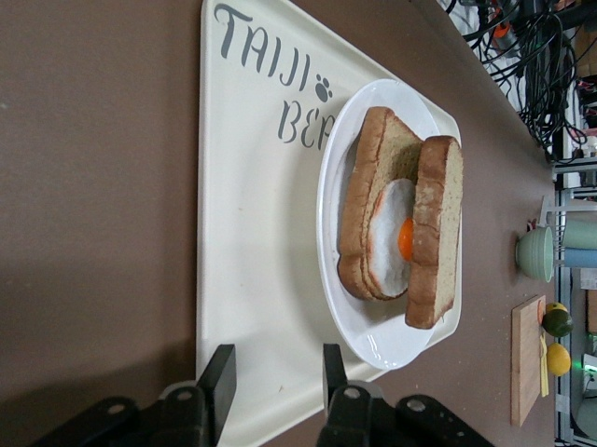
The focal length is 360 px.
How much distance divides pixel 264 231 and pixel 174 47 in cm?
10.7

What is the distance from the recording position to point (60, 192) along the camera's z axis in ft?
0.456

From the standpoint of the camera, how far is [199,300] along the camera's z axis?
7.26 inches

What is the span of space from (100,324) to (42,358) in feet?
0.072

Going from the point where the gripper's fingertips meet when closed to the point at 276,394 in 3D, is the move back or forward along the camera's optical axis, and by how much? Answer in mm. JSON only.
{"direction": "forward", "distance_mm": 60}

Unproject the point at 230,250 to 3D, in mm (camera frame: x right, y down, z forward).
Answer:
(-39, 13, 199)

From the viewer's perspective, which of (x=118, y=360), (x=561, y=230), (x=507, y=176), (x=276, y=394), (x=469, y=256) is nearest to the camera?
(x=118, y=360)

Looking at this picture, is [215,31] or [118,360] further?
[215,31]

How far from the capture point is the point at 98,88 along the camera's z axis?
0.491 feet

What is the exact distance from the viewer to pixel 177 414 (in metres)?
0.104

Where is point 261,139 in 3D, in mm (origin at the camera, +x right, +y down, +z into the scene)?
(-24, -53, 216)

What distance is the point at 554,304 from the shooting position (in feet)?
3.305

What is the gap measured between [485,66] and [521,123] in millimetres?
294

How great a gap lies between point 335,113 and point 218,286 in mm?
159

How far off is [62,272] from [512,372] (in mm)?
856

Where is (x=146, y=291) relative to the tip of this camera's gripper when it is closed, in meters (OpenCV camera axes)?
(-0.060, -0.033, 0.000)

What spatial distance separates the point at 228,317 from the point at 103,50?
0.139 m

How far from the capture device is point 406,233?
26.8 cm

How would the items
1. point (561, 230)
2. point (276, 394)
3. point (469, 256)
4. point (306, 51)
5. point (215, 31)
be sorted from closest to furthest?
1. point (215, 31)
2. point (276, 394)
3. point (306, 51)
4. point (469, 256)
5. point (561, 230)

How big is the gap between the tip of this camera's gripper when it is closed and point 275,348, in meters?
0.062

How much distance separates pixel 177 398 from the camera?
0.114 m

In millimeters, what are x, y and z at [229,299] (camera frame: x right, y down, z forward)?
(-40, 39, 198)

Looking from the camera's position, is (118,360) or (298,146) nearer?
(118,360)

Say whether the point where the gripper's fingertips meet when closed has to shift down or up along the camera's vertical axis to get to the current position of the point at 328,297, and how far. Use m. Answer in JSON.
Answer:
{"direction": "up", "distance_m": 0.021}

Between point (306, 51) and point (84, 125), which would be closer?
point (84, 125)

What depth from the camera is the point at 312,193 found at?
9.97 inches

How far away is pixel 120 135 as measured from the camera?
157 millimetres
